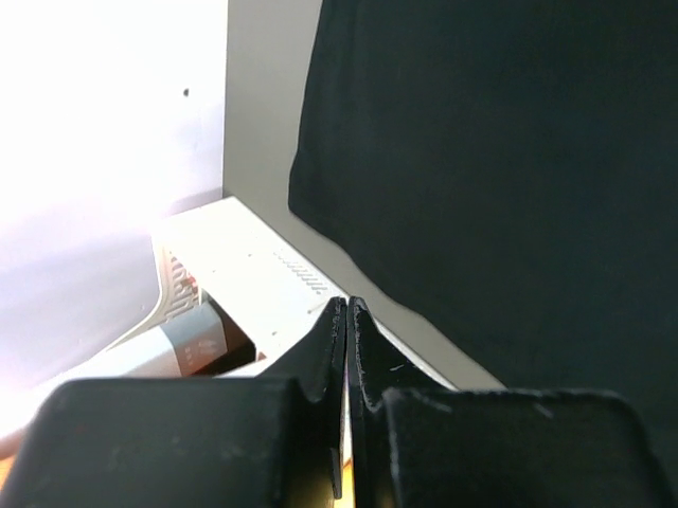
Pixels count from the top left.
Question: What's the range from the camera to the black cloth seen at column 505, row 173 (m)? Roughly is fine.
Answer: Estimated at 0.21 meters.

